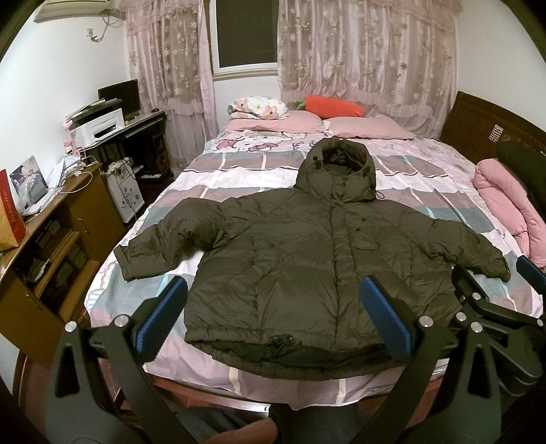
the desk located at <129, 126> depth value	1169 mm
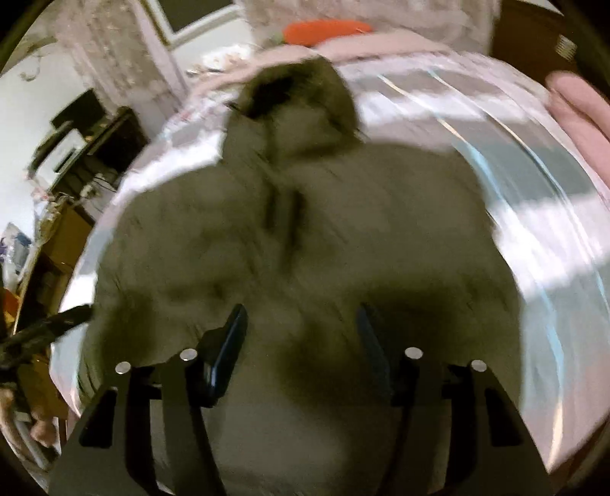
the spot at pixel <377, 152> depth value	315 mm
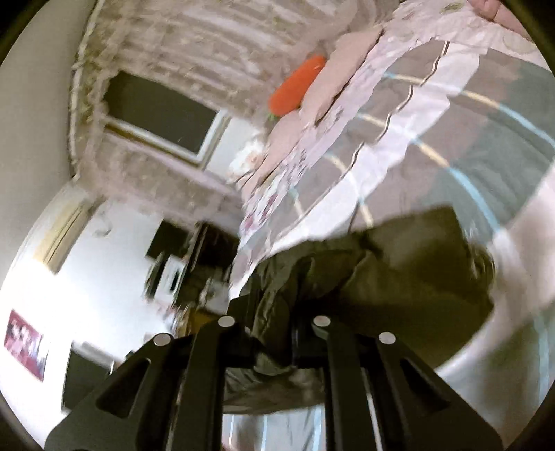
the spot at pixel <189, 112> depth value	1423 mm
